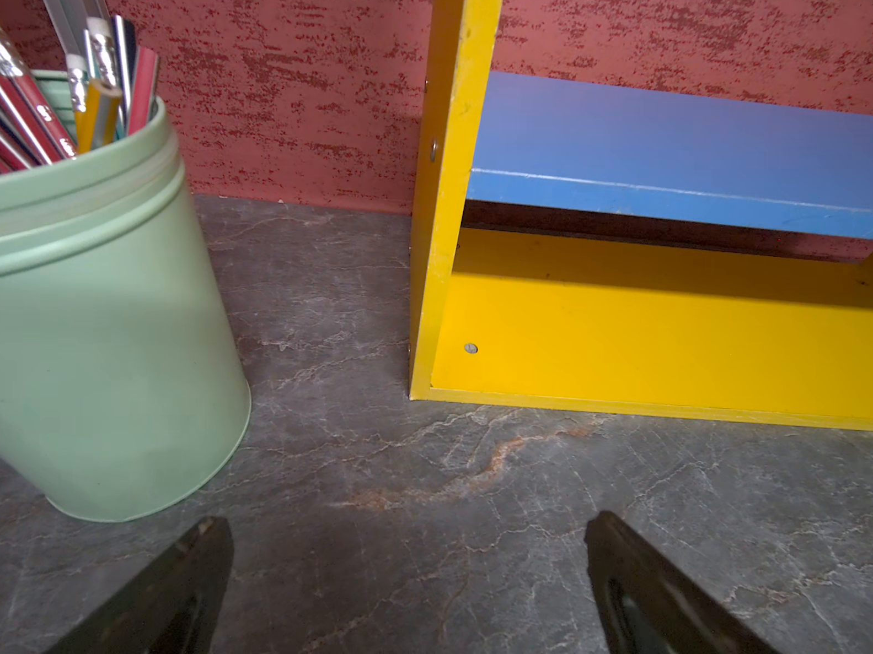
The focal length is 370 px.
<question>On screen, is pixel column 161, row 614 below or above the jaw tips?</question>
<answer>below</answer>
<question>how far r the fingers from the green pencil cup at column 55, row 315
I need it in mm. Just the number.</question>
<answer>118</answer>
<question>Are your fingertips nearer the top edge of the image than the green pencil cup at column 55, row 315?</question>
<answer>no</answer>
